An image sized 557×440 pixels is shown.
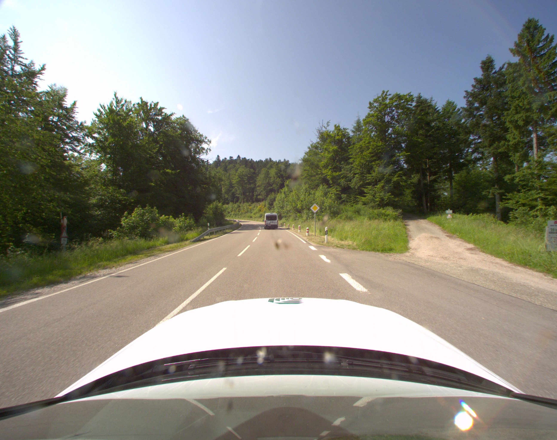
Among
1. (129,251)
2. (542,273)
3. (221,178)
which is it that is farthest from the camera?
(221,178)

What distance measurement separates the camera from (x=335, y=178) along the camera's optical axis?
139 ft

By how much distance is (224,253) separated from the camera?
10.0m

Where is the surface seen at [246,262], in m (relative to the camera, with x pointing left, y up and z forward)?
(1.30, -1.56, 7.50)

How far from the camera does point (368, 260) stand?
7.70 m

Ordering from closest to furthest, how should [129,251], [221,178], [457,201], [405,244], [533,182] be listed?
1. [129,251]
2. [405,244]
3. [533,182]
4. [457,201]
5. [221,178]

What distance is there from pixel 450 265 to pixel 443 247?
5.10 meters

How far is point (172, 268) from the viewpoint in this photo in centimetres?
705

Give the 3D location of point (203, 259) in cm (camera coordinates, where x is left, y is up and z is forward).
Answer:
(326, -165, 865)

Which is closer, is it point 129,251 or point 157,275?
point 157,275

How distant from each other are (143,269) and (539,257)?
1367 cm

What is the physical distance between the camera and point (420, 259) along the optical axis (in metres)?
8.62

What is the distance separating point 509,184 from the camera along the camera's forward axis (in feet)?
99.8

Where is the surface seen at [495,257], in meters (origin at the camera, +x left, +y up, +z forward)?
(-9.05, -1.63, 8.85)

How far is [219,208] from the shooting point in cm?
5860

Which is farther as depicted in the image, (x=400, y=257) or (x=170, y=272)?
(x=400, y=257)

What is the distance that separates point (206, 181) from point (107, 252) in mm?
48537

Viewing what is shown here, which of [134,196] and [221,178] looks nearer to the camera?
[134,196]

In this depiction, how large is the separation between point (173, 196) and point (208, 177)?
786 inches

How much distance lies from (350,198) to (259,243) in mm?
29148

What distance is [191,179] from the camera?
4372cm

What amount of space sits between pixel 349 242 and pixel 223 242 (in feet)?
28.3

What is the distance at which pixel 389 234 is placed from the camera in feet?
49.0
